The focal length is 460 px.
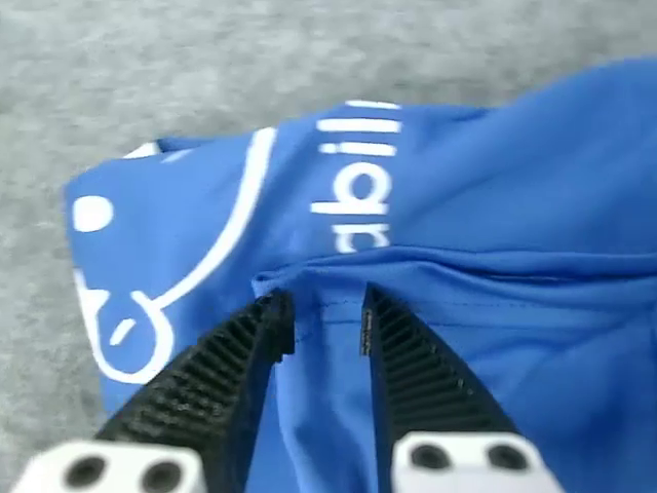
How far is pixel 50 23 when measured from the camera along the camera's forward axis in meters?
0.154

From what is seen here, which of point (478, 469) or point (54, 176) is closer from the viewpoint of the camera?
point (478, 469)

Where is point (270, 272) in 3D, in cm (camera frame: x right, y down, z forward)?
(-1.5, 0.9, 13.3)

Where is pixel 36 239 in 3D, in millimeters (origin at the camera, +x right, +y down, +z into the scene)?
(-104, 0, 170)

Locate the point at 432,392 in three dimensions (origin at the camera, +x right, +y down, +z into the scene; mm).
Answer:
(22, 30, 92)

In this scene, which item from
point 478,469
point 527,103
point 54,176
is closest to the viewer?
point 478,469

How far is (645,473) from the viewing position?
124 mm

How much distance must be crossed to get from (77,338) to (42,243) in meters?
0.037

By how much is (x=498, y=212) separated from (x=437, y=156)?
0.021 metres

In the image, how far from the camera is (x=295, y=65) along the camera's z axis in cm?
14.2

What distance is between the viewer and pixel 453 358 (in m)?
0.101

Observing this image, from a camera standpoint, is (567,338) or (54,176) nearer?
(567,338)

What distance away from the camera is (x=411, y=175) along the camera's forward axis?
0.125 meters

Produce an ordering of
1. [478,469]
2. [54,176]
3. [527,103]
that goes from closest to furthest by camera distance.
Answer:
[478,469], [527,103], [54,176]

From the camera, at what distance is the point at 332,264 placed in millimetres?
130

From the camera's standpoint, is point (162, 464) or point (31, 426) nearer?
point (162, 464)

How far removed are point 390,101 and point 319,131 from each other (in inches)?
1.06

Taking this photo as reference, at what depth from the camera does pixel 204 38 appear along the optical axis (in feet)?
0.478

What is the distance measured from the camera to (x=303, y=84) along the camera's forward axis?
143 mm

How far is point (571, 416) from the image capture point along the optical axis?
125mm

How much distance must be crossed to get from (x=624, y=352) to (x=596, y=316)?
12 millimetres

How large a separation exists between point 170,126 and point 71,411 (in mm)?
117

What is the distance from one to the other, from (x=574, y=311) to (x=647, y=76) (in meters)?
0.061
